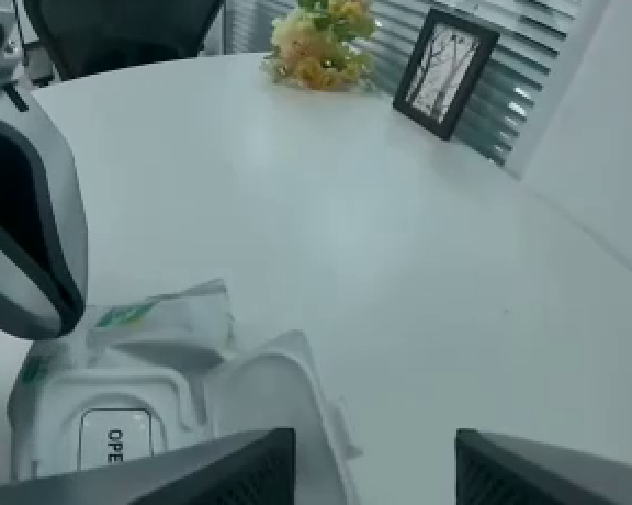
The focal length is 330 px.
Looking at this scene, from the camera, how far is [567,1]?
0.276 metres

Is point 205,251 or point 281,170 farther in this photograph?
point 281,170

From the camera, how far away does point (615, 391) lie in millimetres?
181

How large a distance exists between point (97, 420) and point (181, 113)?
39.4 centimetres

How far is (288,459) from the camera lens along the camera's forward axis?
0.337ft

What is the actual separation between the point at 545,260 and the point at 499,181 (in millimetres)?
146

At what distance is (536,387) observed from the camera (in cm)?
18.5

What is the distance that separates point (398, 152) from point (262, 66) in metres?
0.347

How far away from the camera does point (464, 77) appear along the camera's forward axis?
0.401m

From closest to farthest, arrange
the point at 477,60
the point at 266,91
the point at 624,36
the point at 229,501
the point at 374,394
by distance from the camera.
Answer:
1. the point at 229,501
2. the point at 374,394
3. the point at 624,36
4. the point at 477,60
5. the point at 266,91

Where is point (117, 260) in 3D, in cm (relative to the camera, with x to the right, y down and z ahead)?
(-14.6, 0.5, 23.3)

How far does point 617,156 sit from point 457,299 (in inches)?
10.83

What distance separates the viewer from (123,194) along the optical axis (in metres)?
0.287

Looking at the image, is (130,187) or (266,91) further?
(266,91)

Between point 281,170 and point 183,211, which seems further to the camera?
point 281,170

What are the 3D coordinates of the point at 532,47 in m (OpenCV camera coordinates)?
(0.268, -0.273, 0.338)

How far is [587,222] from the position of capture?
0.331m

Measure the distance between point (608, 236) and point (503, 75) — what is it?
0.849ft

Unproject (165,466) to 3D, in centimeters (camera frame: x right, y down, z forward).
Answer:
(-4.1, 5.4, 7.5)

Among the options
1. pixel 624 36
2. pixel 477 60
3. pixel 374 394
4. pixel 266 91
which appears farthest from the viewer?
pixel 266 91

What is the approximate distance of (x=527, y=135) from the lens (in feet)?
1.211

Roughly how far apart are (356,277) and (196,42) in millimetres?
1119

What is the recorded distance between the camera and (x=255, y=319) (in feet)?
0.690
